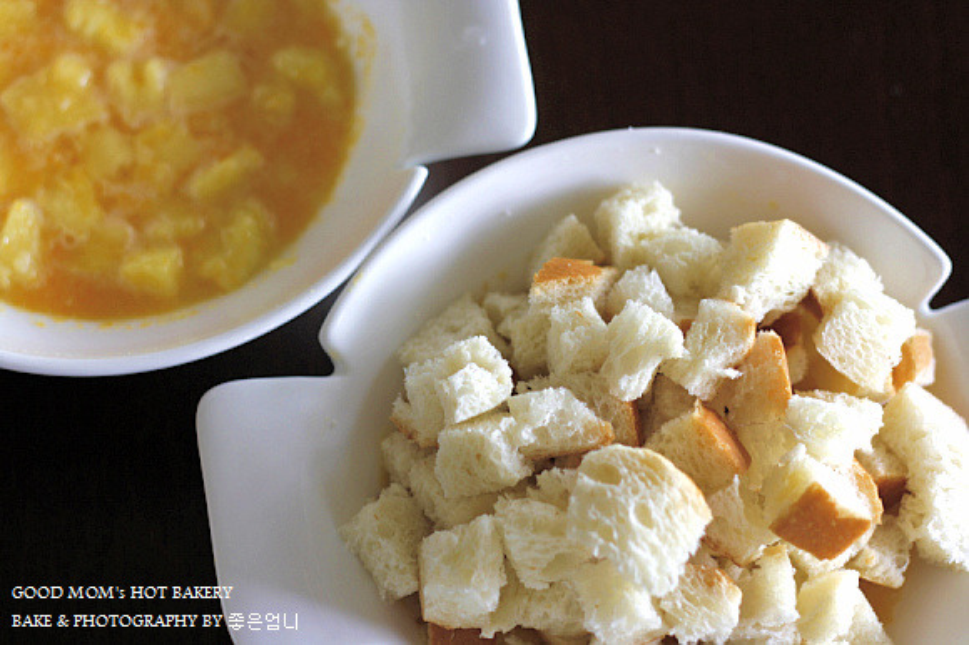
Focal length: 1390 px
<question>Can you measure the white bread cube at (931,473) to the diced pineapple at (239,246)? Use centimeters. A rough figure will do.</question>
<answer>16</answer>
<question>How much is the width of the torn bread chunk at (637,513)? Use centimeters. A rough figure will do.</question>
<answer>3</answer>
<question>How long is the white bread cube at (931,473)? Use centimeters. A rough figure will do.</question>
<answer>4</answer>
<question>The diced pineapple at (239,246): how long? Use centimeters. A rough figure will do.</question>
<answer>2</answer>
